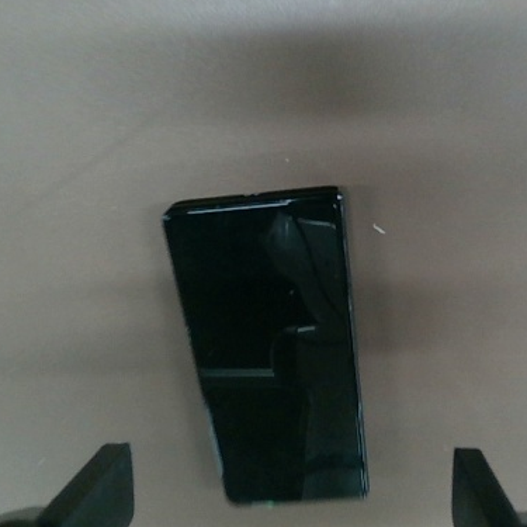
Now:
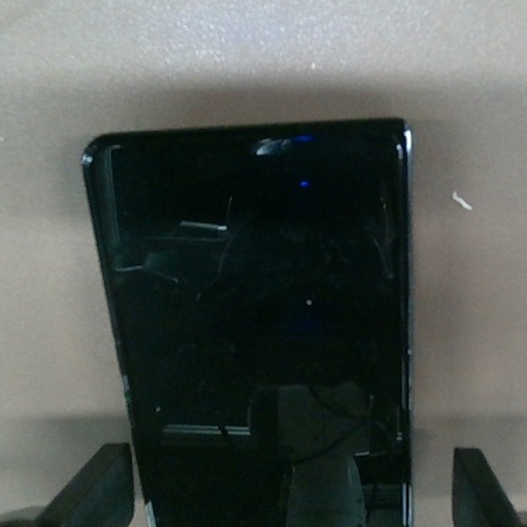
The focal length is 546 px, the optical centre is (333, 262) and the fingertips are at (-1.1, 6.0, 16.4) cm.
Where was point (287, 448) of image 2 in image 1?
[304, 383]
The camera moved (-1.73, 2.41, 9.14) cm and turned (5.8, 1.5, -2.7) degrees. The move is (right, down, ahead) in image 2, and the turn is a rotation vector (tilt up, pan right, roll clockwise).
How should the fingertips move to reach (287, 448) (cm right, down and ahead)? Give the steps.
Match in image 1: (304, 383)
Lens distortion: small
Without the rotation = (304, 383) rotated by (-5.8, -1.5, 2.7) degrees = (281, 441)
Parallax in y = 441 - 448 = -7 px, too small to triangulate
Estimated depth: about 13.4 cm
Right of the camera = (x - centre x) * depth / focal length = (287 - 333) * 13.4 / 546 = -1.1 cm
Down from the camera = (y - centre y) * depth / focal length = (448 - 262) * 13.4 / 546 = 4.6 cm
Offset = (right, down, depth) - fingertips = (-1.1, 4.6, 13.4) - (-1.1, 6.0, 16.4) = (0.0, -1.4, -3.0) cm
Would closing now pinch that exact spot? maybe
